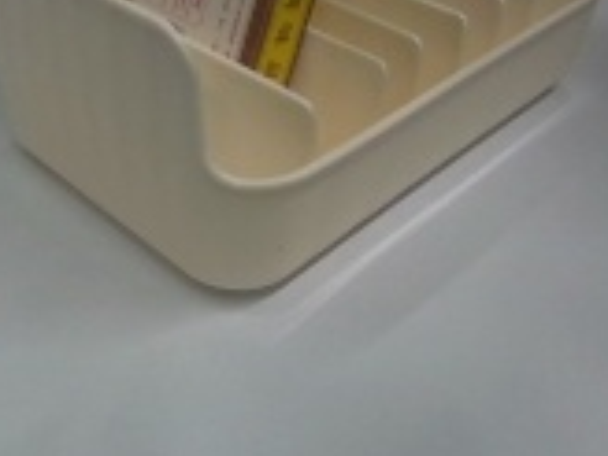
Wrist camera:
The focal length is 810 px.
Going straight from the spot at (x=27, y=98) to the cream slotted rack at (x=380, y=101) covers 0.115 m.
The range from the camera to the cream slotted rack at (x=380, y=101) is 0.252 m.
The distance between the camera and the spot at (x=283, y=109) comes out to 0.224 m.
